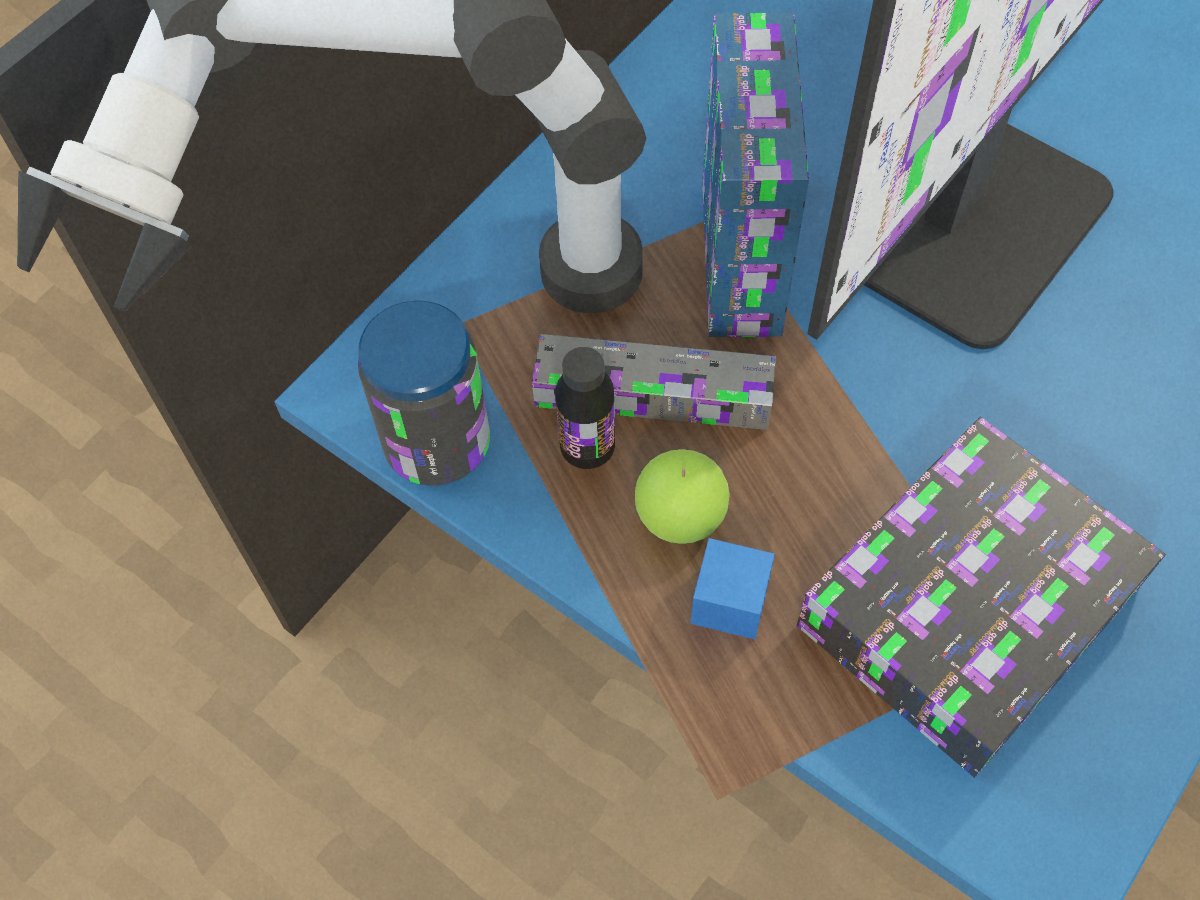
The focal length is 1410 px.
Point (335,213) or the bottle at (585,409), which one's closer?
The bottle at (585,409)
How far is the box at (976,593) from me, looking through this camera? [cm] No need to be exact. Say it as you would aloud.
Ninety-seven centimetres
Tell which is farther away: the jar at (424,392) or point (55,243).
Point (55,243)
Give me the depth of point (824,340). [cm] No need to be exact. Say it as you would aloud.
One hundred fifteen centimetres
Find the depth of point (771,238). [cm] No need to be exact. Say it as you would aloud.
One hundred three centimetres
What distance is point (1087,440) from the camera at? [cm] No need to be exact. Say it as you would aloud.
One hundred ten centimetres
